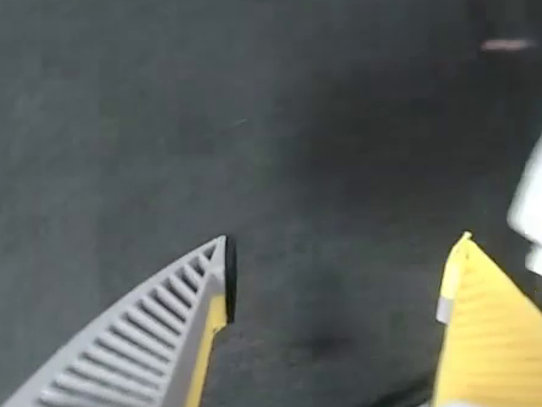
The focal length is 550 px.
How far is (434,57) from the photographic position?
0.470 ft

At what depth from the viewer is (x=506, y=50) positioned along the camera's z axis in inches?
5.59

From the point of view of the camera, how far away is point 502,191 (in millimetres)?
152

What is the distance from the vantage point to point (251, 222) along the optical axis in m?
0.158

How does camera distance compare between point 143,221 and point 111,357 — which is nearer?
point 111,357

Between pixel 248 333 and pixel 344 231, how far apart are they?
42mm

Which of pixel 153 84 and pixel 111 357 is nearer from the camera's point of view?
pixel 111 357

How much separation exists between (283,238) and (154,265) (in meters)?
0.039

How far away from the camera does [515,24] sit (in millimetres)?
140

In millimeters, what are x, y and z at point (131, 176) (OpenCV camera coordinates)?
(-40, -8, 156)

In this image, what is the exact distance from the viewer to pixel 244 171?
15.4 cm

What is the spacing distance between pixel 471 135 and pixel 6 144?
12.9cm

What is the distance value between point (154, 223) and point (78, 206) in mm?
23

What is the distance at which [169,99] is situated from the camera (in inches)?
5.88

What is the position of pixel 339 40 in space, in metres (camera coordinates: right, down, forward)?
(0.018, -0.043, 0.143)

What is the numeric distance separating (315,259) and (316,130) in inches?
1.48

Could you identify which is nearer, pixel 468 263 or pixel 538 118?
pixel 468 263

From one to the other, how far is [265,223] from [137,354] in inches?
2.82

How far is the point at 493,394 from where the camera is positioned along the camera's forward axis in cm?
7.8

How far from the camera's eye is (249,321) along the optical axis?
166 millimetres

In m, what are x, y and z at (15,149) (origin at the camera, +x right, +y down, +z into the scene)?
(-0.073, -0.015, 0.155)
